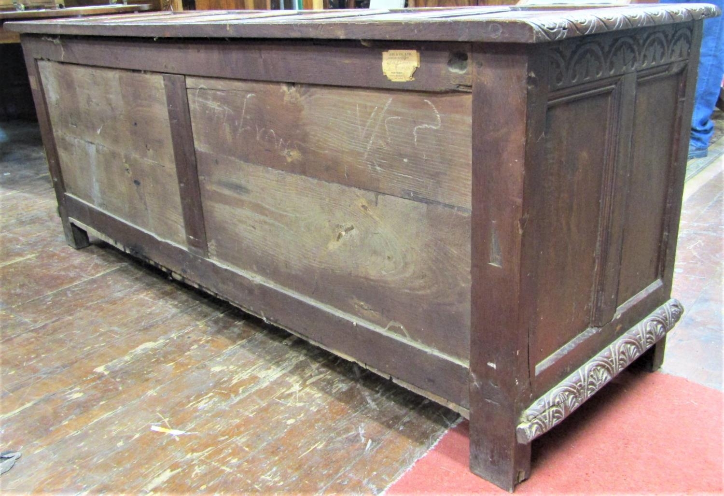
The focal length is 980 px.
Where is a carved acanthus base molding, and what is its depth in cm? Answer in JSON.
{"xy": [596, 373], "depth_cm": 168.5}
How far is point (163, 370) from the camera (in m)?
2.003
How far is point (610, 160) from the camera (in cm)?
161.5
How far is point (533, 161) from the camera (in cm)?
145.2
